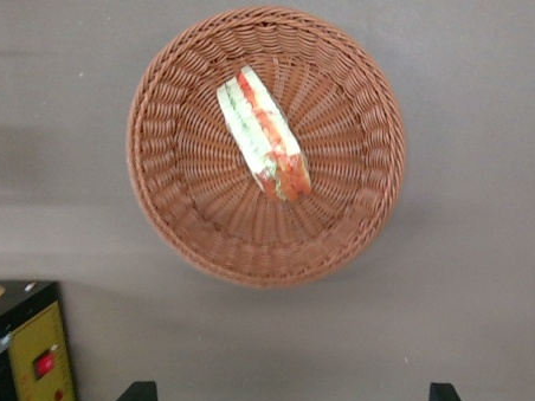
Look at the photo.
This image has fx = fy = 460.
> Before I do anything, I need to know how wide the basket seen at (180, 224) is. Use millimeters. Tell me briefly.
Best guess: 291 mm.
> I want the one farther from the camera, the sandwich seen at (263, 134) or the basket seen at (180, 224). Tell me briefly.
The basket lies farther out.
